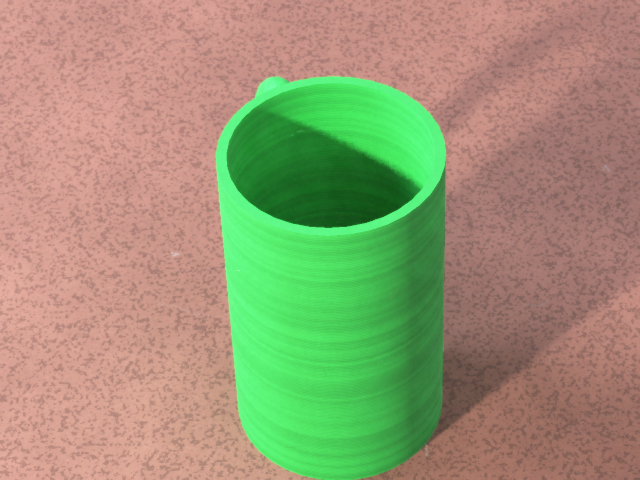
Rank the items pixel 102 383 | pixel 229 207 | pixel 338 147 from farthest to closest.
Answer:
pixel 102 383
pixel 338 147
pixel 229 207

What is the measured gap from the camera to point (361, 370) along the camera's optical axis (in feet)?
2.089

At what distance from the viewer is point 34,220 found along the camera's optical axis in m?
0.756

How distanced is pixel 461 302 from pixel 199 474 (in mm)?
110

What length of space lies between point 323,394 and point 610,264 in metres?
0.137

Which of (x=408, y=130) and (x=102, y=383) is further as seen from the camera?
(x=102, y=383)

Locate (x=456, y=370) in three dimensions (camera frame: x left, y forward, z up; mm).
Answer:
(-44, 702, -42)

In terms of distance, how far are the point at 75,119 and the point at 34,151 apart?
0.070 ft

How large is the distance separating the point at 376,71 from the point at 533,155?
0.072 m

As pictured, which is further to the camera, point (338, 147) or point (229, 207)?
point (338, 147)

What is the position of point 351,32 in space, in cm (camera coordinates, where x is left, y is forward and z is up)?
(-1.2, 82.0, 7.8)

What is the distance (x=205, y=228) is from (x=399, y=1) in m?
0.138

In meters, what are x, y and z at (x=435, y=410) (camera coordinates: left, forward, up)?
(-0.036, 0.679, -0.053)

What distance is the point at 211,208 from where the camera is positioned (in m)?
0.757

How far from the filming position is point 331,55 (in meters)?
0.811

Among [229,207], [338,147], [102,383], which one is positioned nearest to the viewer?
[229,207]

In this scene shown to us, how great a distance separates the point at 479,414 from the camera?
0.689m

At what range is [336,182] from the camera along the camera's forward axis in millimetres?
667

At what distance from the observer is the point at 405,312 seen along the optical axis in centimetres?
62.8

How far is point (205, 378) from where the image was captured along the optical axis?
70.3 centimetres

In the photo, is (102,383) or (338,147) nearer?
(338,147)

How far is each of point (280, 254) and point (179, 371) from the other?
0.372 ft

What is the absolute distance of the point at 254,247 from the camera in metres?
0.610
